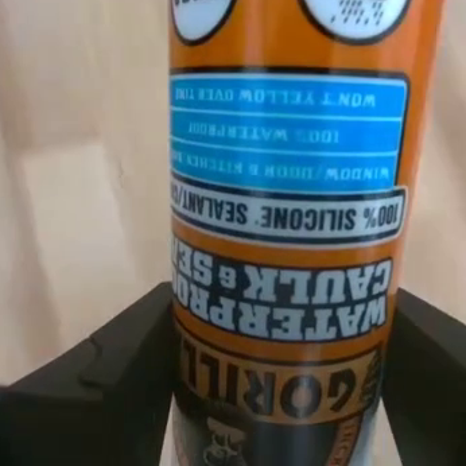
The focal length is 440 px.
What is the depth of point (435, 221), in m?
0.27
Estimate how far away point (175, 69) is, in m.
0.07
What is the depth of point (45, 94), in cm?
22.6
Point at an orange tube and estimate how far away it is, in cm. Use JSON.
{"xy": [302, 54], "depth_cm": 6.0}
